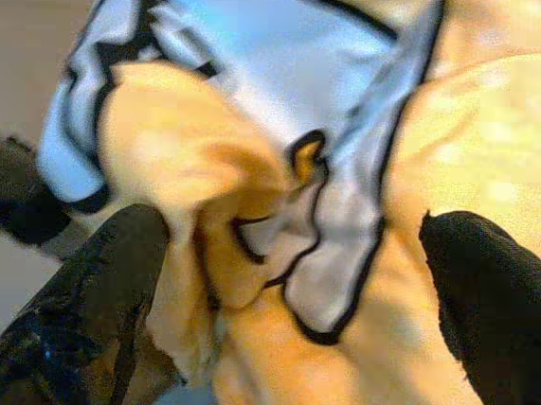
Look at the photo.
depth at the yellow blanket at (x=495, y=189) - 0.143 meters.
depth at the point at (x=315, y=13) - 0.152 meters.
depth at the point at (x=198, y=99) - 0.123 meters.
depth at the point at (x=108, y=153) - 0.114 meters.
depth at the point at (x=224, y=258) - 0.138 meters.
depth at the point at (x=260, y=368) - 0.146 meters.
